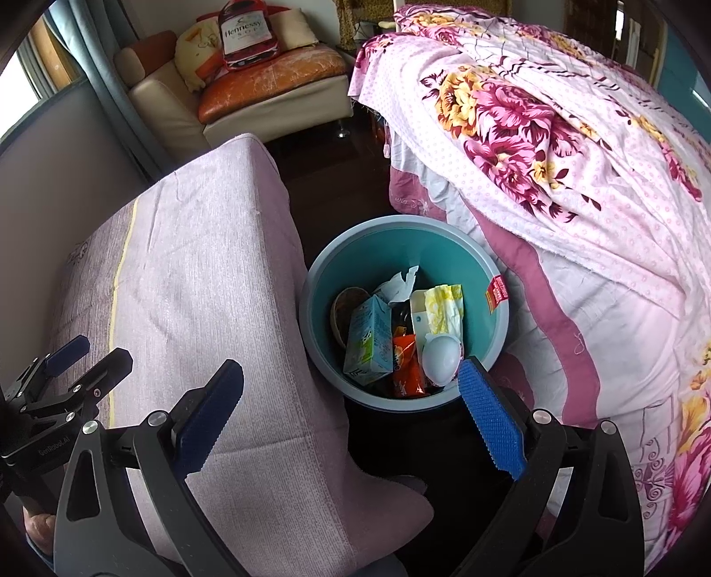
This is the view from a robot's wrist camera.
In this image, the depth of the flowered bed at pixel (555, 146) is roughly 21 cm.
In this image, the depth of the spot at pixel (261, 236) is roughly 29 cm.
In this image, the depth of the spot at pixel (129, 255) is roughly 33 cm.
